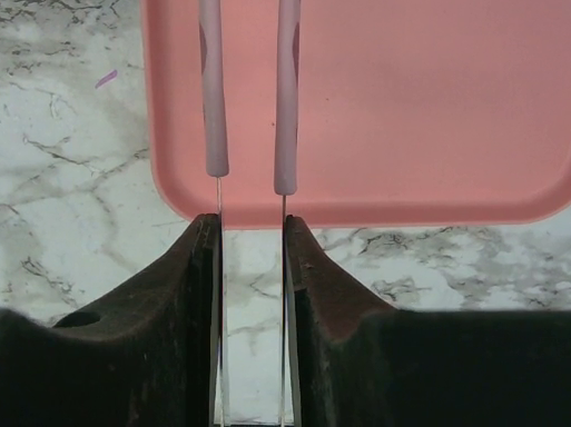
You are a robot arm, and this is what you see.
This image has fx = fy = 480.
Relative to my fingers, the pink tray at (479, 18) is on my right.
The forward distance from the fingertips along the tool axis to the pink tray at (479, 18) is 4.1 inches.
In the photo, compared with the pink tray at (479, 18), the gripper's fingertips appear lower.
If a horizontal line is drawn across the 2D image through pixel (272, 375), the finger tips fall above it.
